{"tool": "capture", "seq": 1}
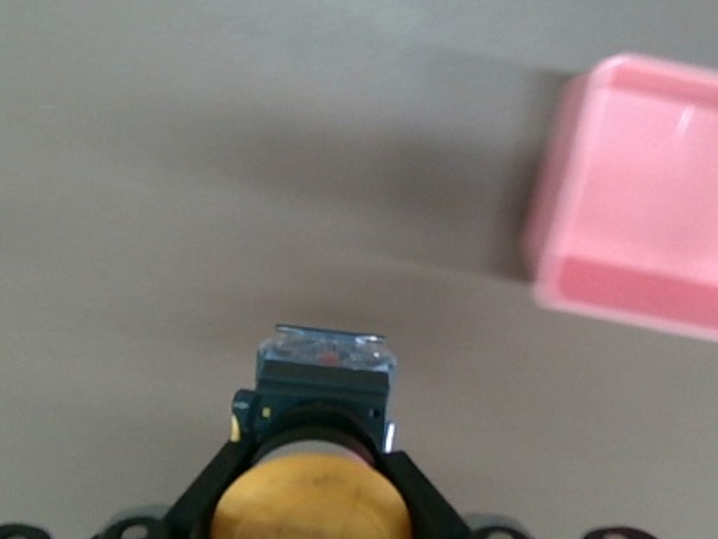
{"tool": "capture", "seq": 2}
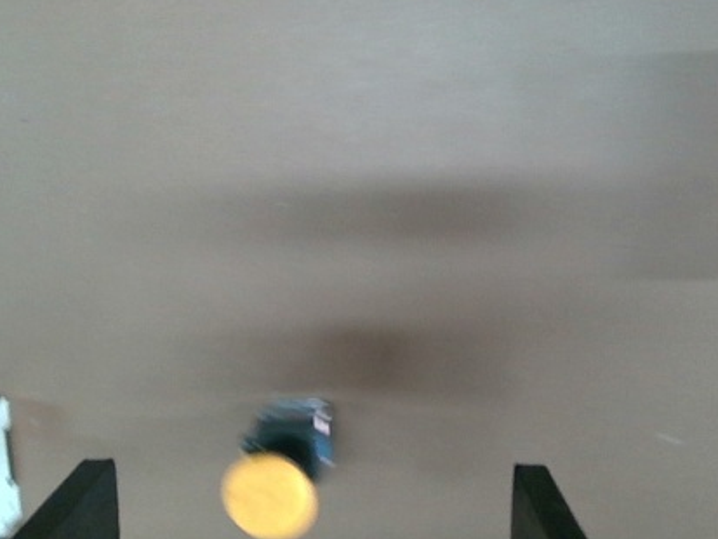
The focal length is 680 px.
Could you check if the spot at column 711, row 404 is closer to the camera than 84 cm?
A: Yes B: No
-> A
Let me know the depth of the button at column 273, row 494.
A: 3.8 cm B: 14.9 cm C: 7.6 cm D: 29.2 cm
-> D
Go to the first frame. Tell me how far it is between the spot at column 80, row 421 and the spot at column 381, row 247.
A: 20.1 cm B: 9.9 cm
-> A
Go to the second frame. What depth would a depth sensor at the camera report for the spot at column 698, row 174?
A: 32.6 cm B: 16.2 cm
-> A
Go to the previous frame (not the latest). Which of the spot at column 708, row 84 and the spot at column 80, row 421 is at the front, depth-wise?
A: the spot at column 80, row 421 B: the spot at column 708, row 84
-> B
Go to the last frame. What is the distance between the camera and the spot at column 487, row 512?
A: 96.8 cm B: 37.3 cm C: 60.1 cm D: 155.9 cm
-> B
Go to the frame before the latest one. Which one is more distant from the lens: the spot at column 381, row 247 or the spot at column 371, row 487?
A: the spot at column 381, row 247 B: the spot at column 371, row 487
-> A
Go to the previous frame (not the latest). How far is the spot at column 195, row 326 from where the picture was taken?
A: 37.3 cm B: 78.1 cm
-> A
